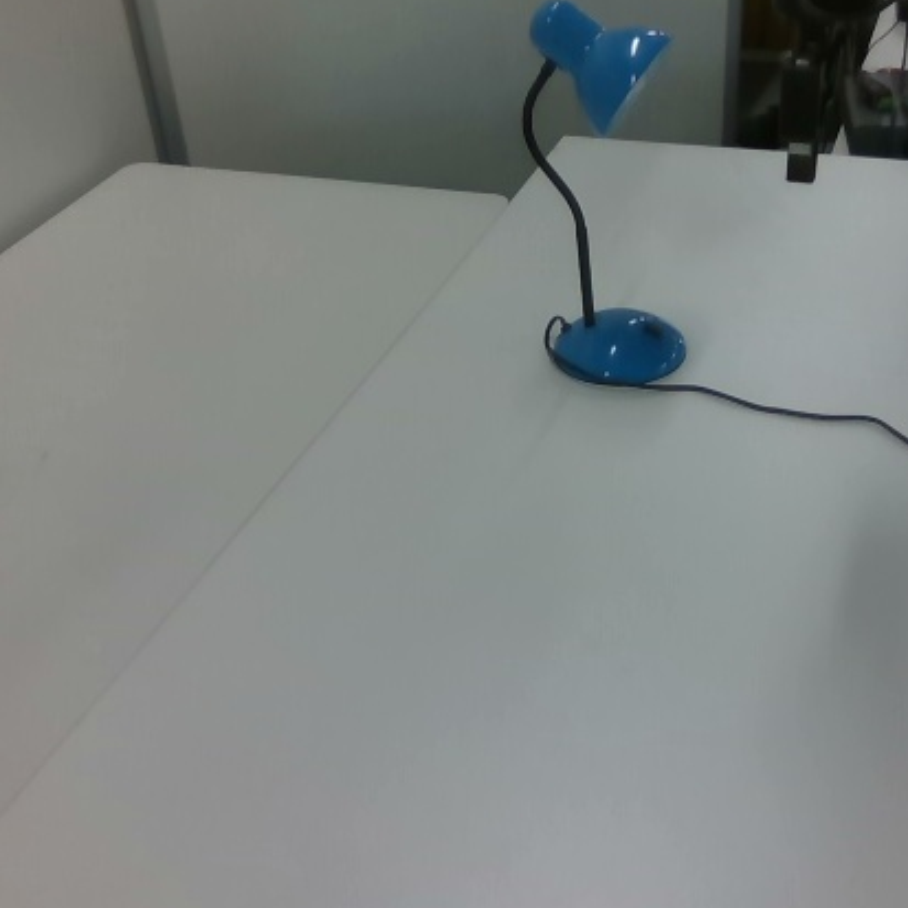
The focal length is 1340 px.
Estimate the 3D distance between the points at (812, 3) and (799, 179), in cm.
13.0
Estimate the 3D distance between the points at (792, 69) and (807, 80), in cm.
1.4
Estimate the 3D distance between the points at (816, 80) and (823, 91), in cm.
5.4
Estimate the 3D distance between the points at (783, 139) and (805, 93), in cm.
4.0
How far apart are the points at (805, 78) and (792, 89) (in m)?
0.01
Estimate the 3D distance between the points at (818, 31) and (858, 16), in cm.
2.9
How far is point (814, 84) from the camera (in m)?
0.95
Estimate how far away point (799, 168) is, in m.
1.01
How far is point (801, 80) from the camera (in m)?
0.95
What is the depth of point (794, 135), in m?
0.98
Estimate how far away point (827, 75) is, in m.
0.98
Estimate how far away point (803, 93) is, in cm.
95.6
